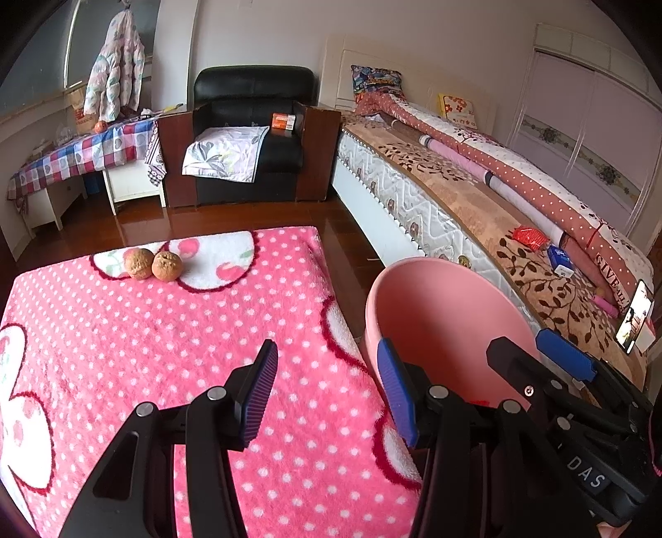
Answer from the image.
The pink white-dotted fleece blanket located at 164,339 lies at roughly 20.3 cm from the camera.
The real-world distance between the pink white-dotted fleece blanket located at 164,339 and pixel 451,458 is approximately 24.4 cm.
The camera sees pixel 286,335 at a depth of 23.3 cm.
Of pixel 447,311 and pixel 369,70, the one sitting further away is pixel 369,70.
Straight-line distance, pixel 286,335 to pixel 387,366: 14.8 cm.
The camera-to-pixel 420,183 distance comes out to 67.9 cm.
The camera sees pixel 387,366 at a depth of 10.1 cm.
